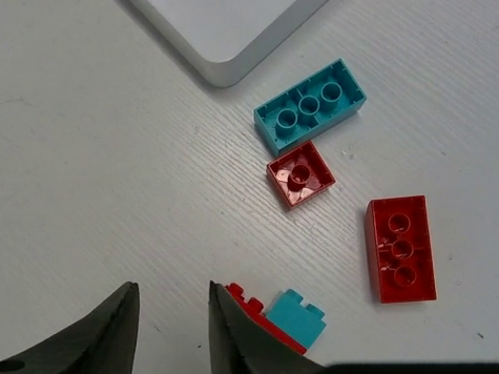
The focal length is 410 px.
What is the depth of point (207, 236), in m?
0.289
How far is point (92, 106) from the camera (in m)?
0.307
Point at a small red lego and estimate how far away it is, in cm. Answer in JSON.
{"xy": [396, 221], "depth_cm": 25.4}
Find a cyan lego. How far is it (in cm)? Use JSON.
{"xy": [319, 102], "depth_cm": 26.4}
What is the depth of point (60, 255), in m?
0.304
